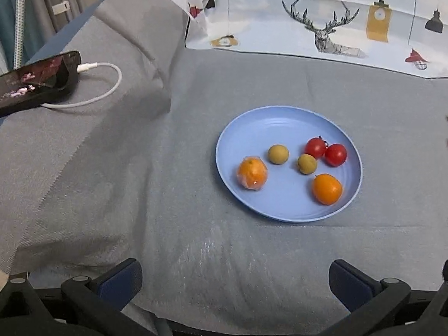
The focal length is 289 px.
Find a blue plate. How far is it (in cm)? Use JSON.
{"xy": [246, 200], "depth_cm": 34.6}
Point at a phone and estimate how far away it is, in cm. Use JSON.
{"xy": [18, 88], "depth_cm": 22.6}
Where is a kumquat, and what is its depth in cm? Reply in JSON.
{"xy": [327, 188], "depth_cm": 33.4}
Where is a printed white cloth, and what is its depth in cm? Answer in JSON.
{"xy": [362, 19], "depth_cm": 56.8}
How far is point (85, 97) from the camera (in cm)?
24.9
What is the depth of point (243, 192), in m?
0.351
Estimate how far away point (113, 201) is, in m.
0.271
